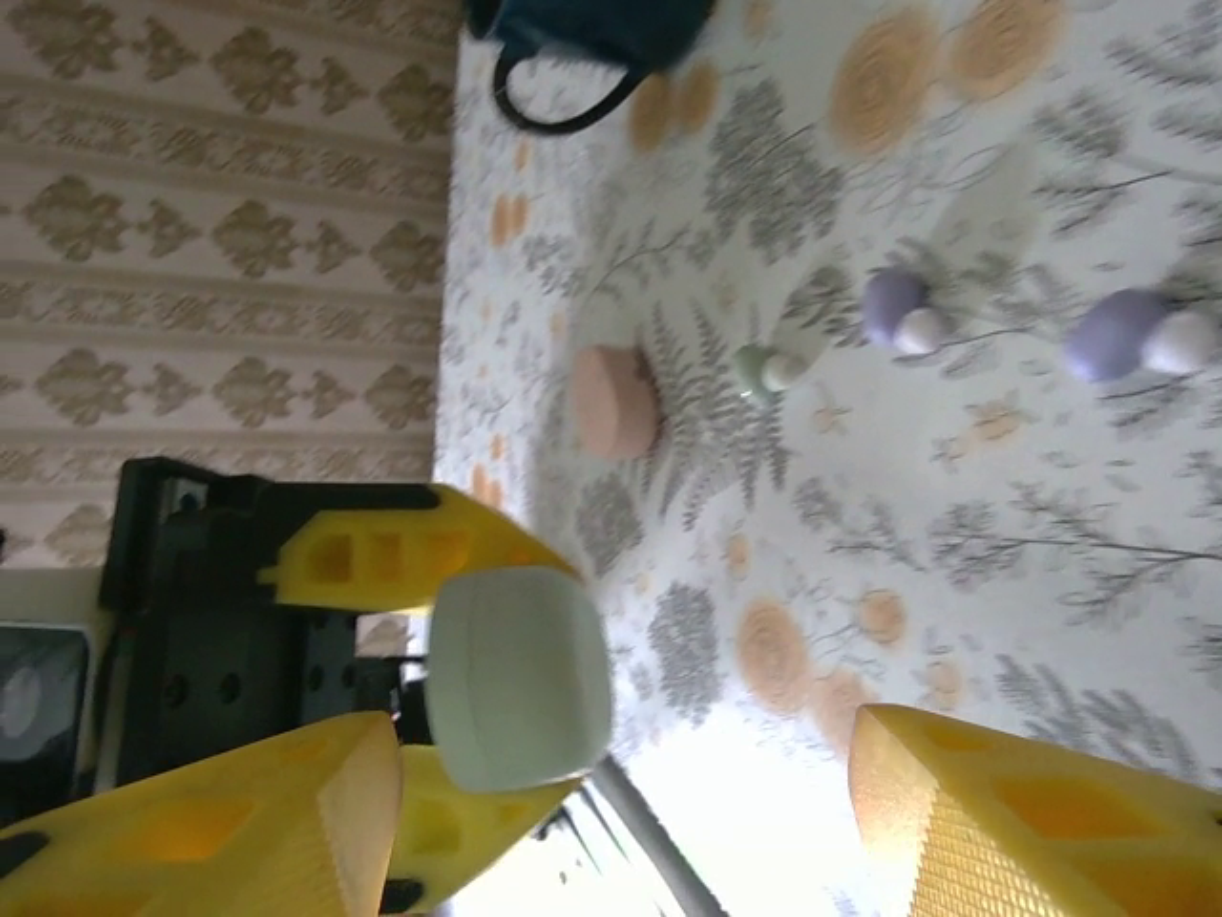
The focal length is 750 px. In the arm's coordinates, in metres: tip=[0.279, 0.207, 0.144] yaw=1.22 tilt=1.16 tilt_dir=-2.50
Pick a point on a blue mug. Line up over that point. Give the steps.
Blue mug: at (642, 37)
Spot straight below the gripper: (1188, 644)
Offset right in the image ≈ -0.165 m
Offset up in the image ≈ 0.227 m
Image right, in the arm's axes = (cos(yaw), sin(yaw)) = (cos(1.22), sin(1.22)) = (0.344, 0.939)
Image up, in the arm's axes = (-sin(yaw), cos(yaw)) = (-0.939, 0.344)
Move = offset right × image right + offset up × image up = -0.165 × (0.344, 0.939) + 0.227 × (-0.939, 0.344) = (-0.270, -0.077) m
New position = tip + move = (0.279, 0.207) + (-0.270, -0.077) = (0.009, 0.130) m
Length of the move = √((-0.270)² + (-0.077)²) = 0.281 m
Already lined up (within 0.02 m)? 0.281 ≥ 0.02, so no
